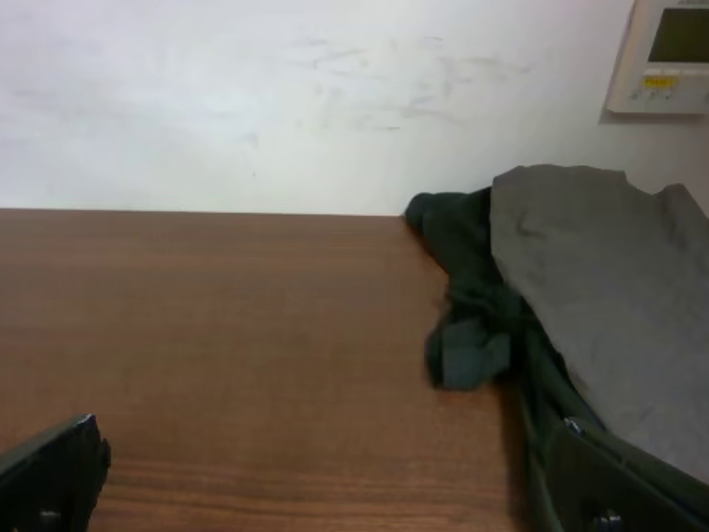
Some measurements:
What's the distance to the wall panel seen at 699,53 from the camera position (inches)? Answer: Roughly 21.5 in.
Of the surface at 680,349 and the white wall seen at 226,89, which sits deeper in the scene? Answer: The white wall seen at 226,89.
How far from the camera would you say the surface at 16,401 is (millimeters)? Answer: Roughly 321 mm.
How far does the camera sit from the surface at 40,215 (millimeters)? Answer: Roughly 592 mm.
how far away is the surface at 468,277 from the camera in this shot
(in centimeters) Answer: Roughly 48.0 cm.
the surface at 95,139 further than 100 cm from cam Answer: No.
